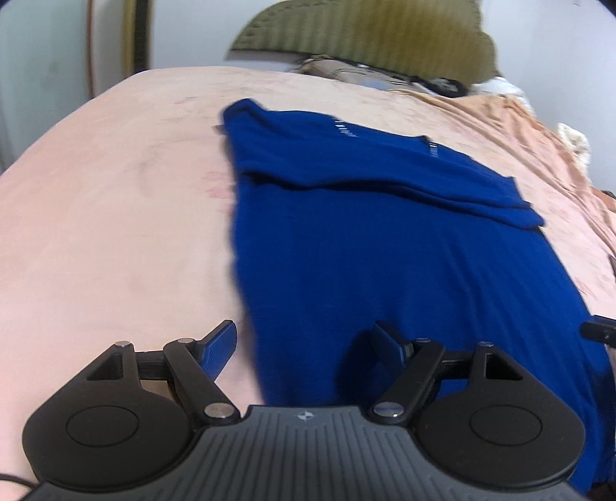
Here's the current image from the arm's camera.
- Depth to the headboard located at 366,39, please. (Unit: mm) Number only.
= 1216
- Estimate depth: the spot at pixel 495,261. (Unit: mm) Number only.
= 242
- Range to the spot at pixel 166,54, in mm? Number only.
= 1033
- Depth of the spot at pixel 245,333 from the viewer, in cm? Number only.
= 15.2
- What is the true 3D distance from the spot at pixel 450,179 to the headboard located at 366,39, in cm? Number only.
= 139.7
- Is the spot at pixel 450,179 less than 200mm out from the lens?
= No.
